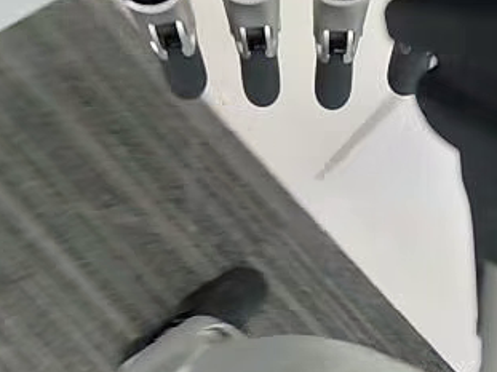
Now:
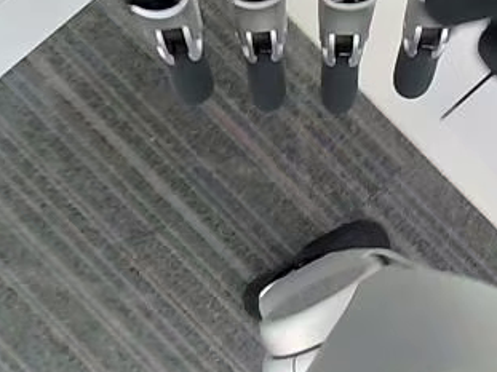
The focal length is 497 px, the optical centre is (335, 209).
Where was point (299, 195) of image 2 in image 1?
[184, 245]
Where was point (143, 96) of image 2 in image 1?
[25, 139]
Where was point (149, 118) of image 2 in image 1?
[28, 162]
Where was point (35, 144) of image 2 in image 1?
out of view
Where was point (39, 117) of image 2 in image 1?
out of view
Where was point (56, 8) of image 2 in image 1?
out of view
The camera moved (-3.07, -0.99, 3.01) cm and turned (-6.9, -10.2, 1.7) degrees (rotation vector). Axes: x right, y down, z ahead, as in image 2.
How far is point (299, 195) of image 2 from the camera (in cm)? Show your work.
Same point in image 1: (184, 245)
Lens distortion: small
With the camera's turn undone = (184, 245) rotated by (6.9, 10.2, -1.7) degrees = (277, 188)
Parallax in x = 277 - 299 = -22 px
Pixels from centre = 277 - 335 = -58 px
Depth = (focal length · move right - pixels from centre · move ahead) / parallax = (497 · (-3.07) - (-58) · 3.01) / (-22) = (-1525.79 - (-174.58)) / (-22) = -1351.21 / (-22) = 61.4 cm
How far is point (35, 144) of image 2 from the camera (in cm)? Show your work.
Same point in image 1: out of view, so can't triangulate
Depth by eye ≈ 62.3 cm
